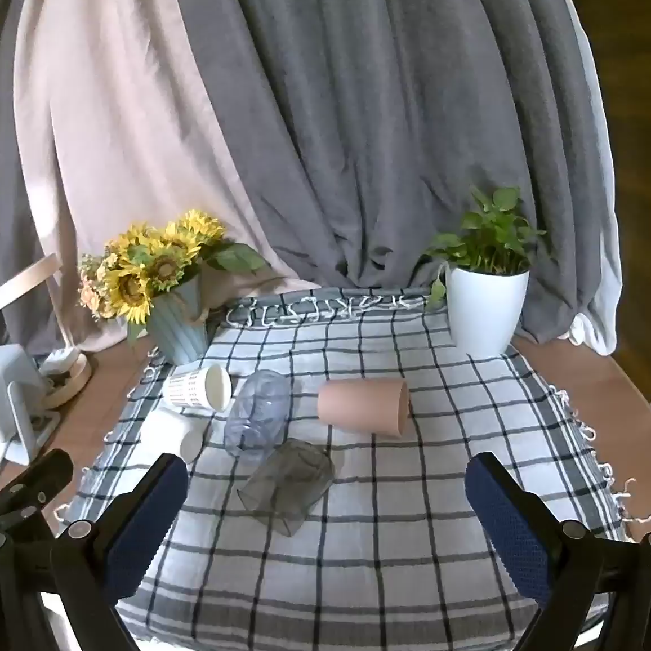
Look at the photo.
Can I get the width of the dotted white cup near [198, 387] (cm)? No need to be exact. About 6 cm.
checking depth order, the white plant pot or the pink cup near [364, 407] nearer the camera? The pink cup.
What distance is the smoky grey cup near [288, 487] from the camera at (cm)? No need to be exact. About 38 cm.
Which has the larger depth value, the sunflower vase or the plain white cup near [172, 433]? The sunflower vase.
